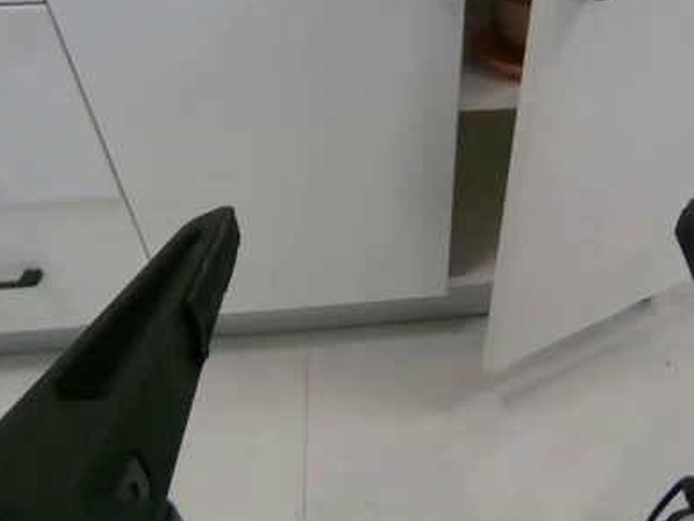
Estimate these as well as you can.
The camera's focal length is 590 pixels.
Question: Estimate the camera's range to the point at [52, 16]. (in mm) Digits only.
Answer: 580

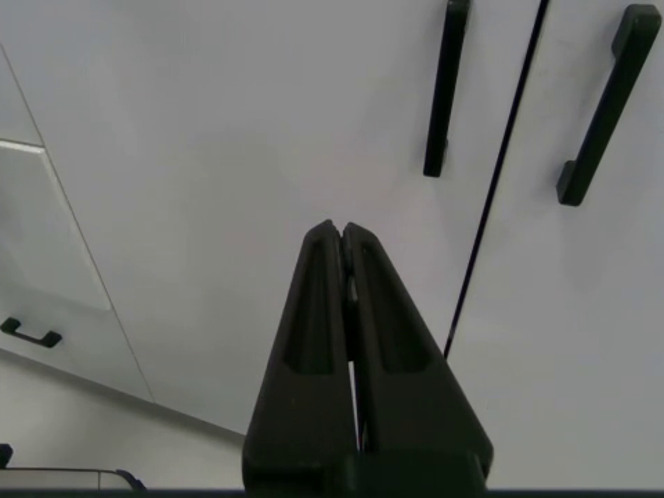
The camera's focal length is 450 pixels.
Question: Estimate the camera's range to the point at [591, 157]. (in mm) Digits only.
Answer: 214

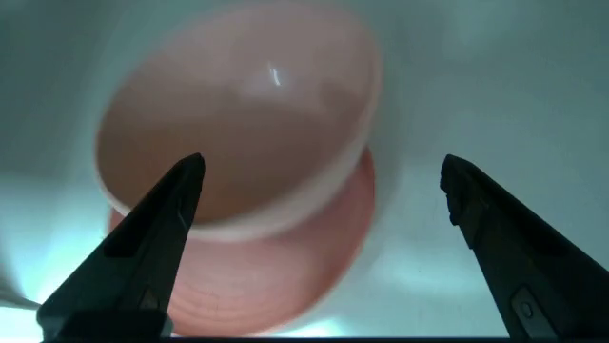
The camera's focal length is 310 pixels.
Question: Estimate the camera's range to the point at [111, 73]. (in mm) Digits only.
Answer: 250

